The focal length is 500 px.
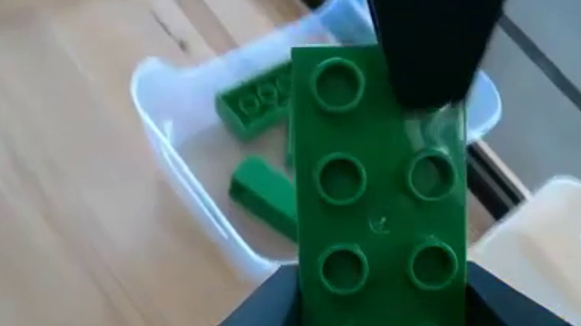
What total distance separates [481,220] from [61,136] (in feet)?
0.978

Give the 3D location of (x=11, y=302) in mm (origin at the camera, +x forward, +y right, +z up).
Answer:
(280, -154, -78)

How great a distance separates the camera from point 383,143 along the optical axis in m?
0.086

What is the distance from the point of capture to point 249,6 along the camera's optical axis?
1.361 feet

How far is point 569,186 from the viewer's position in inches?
11.59

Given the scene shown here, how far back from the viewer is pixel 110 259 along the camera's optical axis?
301 millimetres

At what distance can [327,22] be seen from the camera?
37.1 cm

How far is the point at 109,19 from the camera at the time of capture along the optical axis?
0.384 metres

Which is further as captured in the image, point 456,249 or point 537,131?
point 537,131

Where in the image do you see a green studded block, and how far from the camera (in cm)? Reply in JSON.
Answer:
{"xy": [380, 215], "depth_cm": 8.6}

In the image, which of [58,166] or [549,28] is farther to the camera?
[549,28]

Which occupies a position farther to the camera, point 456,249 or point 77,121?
point 77,121

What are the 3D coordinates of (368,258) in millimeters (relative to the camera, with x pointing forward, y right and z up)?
(86, 14, -17)

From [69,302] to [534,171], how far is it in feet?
4.777

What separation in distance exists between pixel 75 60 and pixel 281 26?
0.510 feet

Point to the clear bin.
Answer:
[195, 154]

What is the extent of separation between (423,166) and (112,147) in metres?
0.286

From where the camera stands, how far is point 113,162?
0.331m

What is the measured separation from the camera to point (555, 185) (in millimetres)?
294
